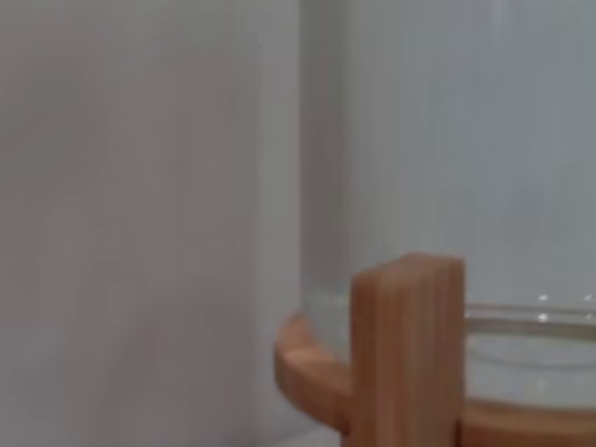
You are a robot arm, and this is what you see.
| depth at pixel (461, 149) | 283 mm |
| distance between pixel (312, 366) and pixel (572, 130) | 97 mm |
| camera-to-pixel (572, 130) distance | 274 mm |
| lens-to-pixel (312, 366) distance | 307 mm |
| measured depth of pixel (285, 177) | 523 mm |
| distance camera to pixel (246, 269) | 515 mm |
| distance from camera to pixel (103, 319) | 454 mm |
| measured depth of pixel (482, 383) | 284 mm |
